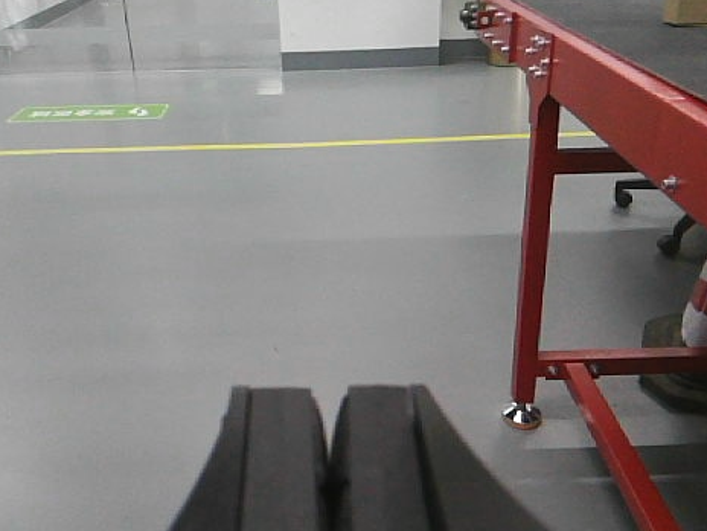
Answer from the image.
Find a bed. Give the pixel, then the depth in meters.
I can't tell, because I don't see any bed.

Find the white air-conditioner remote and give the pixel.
The camera can't see the white air-conditioner remote from here.

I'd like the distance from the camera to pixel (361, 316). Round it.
1.9 meters

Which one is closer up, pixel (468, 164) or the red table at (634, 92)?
The red table at (634, 92)

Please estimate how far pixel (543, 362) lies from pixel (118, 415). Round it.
0.9 meters

